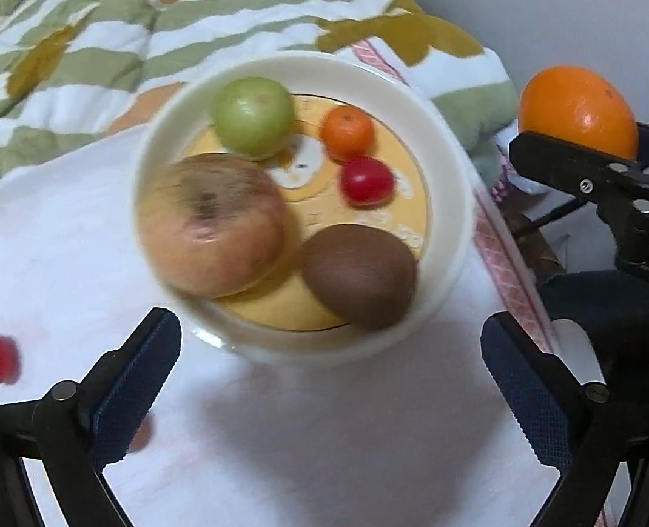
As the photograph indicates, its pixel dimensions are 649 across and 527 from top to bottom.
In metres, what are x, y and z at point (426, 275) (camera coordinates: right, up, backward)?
(0.057, -0.008, -0.206)

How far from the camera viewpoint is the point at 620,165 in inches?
3.56

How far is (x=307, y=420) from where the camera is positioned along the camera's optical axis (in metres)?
0.196

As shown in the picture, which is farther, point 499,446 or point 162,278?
point 499,446

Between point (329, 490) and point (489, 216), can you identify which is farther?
point (489, 216)

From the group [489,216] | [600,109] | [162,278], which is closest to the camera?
[600,109]

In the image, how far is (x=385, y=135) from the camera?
244 mm

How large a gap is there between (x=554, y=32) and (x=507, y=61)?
0.146 meters

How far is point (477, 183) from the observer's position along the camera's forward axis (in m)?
0.239

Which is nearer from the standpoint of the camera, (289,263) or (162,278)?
(162,278)

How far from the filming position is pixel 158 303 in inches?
8.04

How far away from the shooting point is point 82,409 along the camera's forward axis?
6.4cm

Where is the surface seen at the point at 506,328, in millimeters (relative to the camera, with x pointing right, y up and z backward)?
(51, -20, -97)

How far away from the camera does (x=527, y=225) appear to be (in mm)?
555

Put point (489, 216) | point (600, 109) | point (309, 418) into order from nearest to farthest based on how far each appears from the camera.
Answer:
point (600, 109), point (309, 418), point (489, 216)

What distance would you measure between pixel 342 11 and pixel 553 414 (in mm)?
659

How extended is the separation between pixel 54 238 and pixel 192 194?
136mm

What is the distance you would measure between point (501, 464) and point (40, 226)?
1.124 feet

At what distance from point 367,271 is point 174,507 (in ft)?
0.579

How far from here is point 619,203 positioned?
0.281 ft

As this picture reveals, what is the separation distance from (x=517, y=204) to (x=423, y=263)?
66.6 centimetres

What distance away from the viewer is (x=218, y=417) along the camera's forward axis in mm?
190

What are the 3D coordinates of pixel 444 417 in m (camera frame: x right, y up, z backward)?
(0.070, -0.094, -0.202)
